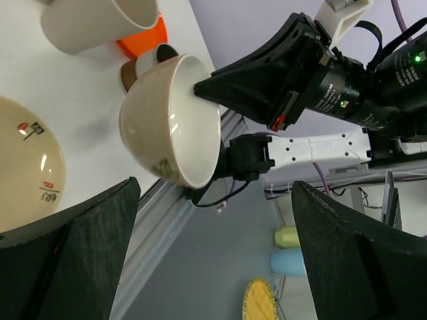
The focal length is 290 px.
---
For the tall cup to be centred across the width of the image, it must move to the right.
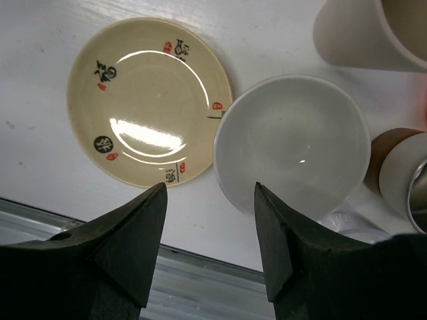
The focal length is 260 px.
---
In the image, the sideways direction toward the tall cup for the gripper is right.
